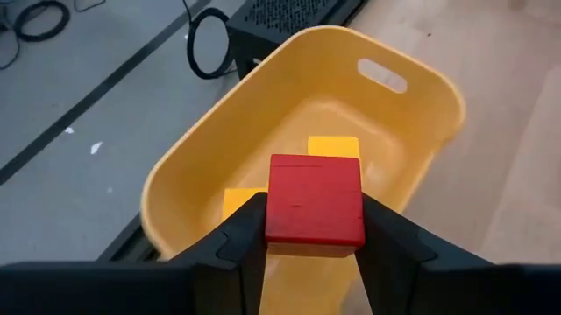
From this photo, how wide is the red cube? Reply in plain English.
I'd put it at 1.2 in.
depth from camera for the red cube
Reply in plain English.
Estimated at 3.7 in.
